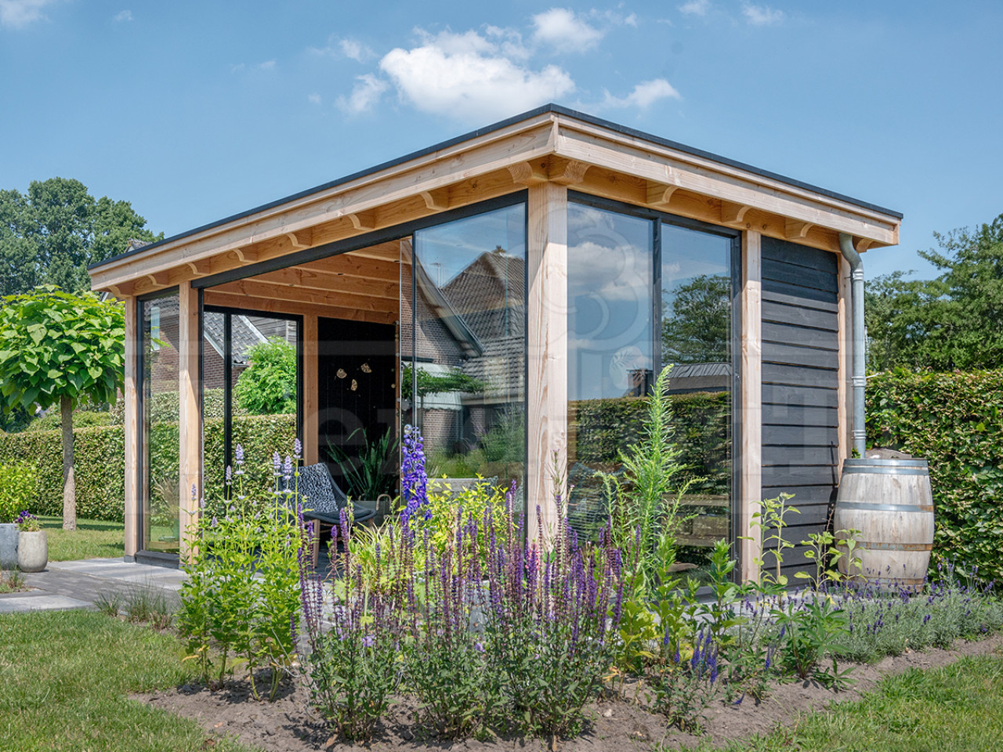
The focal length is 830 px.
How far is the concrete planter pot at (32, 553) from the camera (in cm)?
661.7
